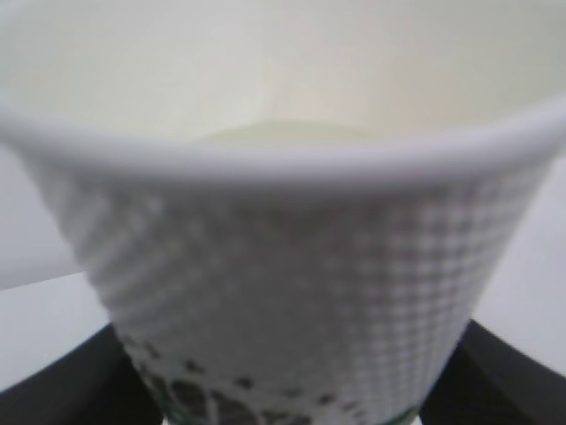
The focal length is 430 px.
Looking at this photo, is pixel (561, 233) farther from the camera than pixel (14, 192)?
yep

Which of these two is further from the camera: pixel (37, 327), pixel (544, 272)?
pixel (544, 272)

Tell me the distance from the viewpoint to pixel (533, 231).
40 cm

